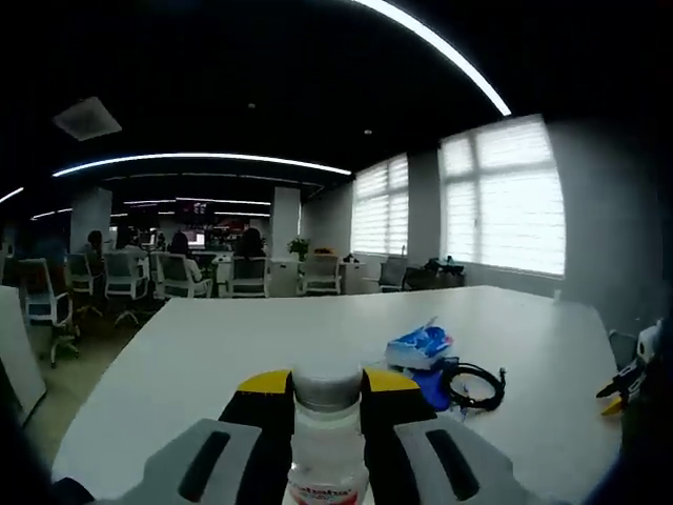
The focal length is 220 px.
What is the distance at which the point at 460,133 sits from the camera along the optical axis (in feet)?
7.921

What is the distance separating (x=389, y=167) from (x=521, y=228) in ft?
10.269

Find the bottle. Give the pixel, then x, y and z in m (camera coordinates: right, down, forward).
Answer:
(328,442), at (-0.007, 0.222, 0.214)

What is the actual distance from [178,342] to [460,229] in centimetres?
307.4

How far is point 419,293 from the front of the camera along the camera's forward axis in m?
1.301

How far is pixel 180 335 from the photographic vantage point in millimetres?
457

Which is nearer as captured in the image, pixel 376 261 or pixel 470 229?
pixel 470 229

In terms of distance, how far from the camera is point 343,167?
5.110 meters

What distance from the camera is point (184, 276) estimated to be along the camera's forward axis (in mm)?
2064

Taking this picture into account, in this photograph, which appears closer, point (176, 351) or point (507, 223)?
point (176, 351)

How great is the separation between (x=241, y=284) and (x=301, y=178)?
3923 mm

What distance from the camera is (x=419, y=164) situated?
3.342m

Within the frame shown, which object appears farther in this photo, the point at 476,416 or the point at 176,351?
the point at 176,351

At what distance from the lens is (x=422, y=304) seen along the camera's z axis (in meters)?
1.007

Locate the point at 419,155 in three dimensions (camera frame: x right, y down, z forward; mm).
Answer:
(1479, -1935, 3327)

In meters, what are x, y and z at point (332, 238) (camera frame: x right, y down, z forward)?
(-0.045, -0.751, 6.010)

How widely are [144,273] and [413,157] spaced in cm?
485.2

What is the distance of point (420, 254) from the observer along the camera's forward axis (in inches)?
130.27
